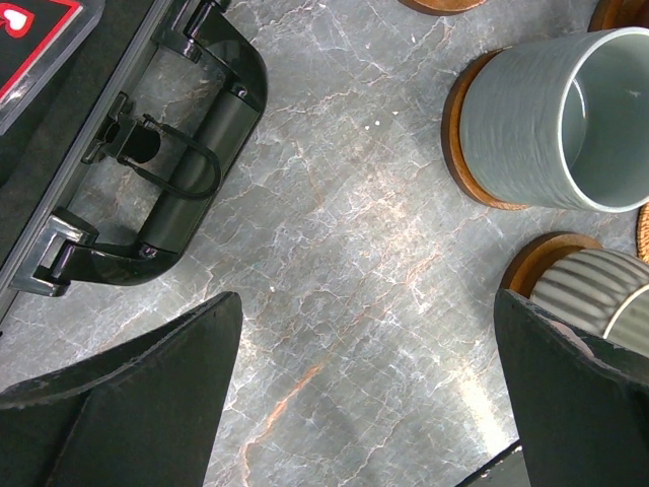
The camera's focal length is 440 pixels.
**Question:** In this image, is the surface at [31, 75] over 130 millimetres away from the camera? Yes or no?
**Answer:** yes

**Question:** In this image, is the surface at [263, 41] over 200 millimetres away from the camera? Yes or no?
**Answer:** yes

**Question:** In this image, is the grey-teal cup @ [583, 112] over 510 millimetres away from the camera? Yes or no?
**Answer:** no

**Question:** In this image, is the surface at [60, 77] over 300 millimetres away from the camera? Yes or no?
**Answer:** no

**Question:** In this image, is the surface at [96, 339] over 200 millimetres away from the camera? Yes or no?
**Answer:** yes

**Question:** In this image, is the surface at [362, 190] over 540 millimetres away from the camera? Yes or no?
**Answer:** no

